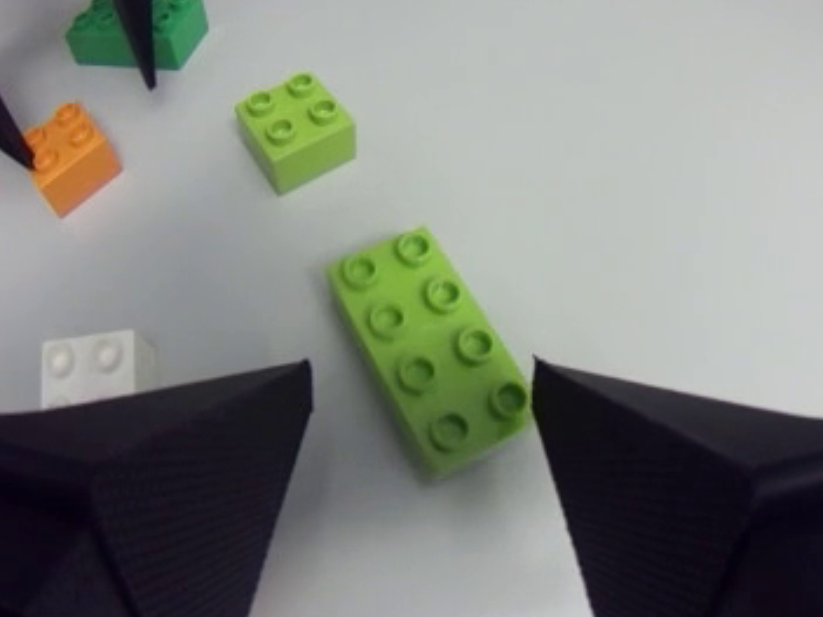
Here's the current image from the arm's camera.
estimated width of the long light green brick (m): 0.03
